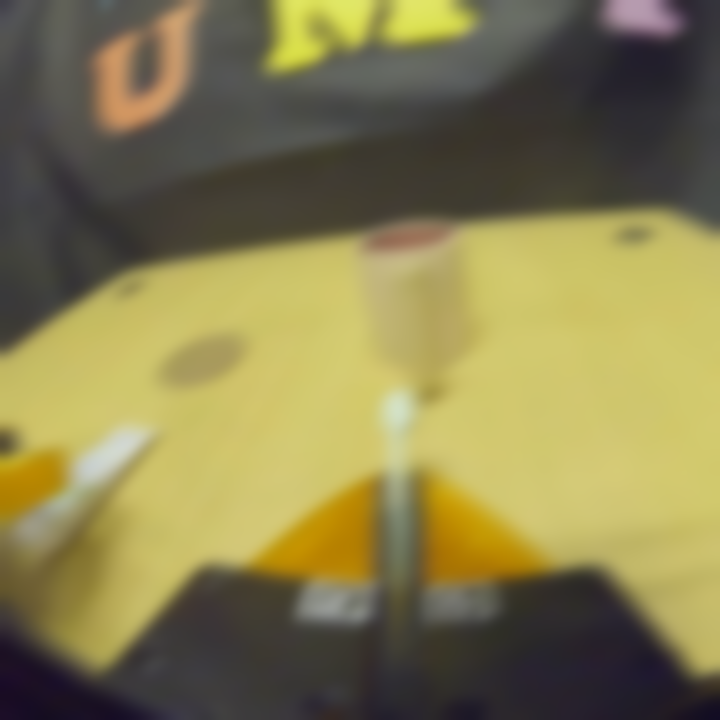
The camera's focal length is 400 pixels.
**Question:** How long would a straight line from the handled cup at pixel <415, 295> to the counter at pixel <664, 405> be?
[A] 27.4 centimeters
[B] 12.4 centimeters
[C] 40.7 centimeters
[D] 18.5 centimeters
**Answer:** D

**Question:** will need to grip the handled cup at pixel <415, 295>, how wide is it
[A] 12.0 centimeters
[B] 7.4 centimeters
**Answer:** B

